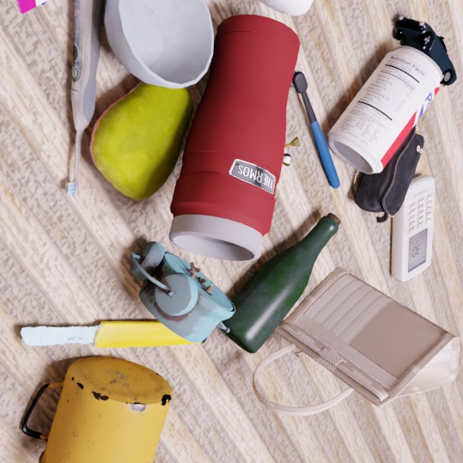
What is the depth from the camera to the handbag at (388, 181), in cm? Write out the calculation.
Opposite edges: (353, 199), (424, 138)
Real span parallel to the image plane ~ 10.8 cm
Span in pixels = sqrt((424 - 353)**2 + (199 - 138)**2) = 94 px
Focal length ~ 790 px
Depth = focal length * real span / span in pixels = 790 * 10.8 / 94 = 90.8 cm
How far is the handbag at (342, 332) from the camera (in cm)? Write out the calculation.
Opposite edges: (254, 371), (458, 371)
Real span parallel to the image plane ~ 21.9 cm
Span in pixels = 458 - 254 = 204 px
Depth = focal length * real span / span in pixels = 790 * 21.9 / 204 = 84.8 cm
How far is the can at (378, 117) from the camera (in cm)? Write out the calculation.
Opposite edges: (426, 55), (346, 163)
Real span parallel to the image plane ~ 14.7 cm
Span in pixels = sqrt((426 - 346)**2 + (163 - 55)**2) = 134 px
Depth = focal length * real span / span in pixels = 790 * 14.7 / 134 = 86.7 cm
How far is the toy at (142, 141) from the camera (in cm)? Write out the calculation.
Opposite edges: (158, 85), (124, 195)
Real span parallel to the image plane ~ 9.8 cm
Span in pixels = sqrt((158 - 124)**2 + (195 - 85)**2) = 115 px
Depth = focal length * real span / span in pixels = 790 * 9.8 / 115 = 67.3 cm
